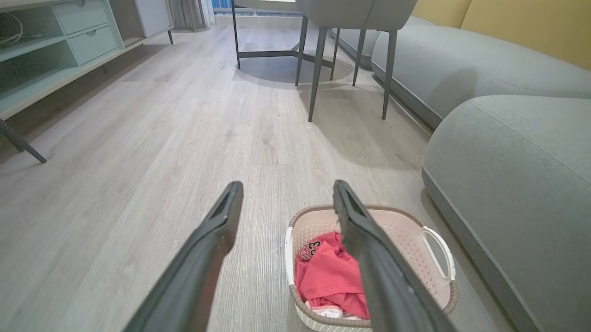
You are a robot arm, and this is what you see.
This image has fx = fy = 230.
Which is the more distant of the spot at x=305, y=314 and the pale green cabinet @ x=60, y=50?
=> The pale green cabinet @ x=60, y=50.
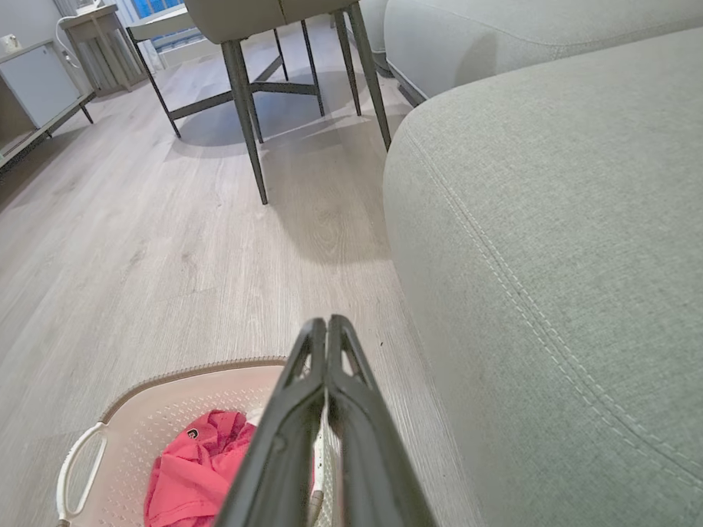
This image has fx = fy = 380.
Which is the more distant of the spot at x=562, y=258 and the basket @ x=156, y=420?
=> The basket @ x=156, y=420.
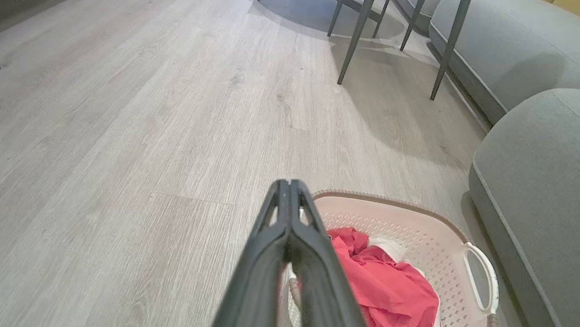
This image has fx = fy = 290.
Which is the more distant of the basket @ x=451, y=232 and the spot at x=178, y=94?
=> The spot at x=178, y=94.
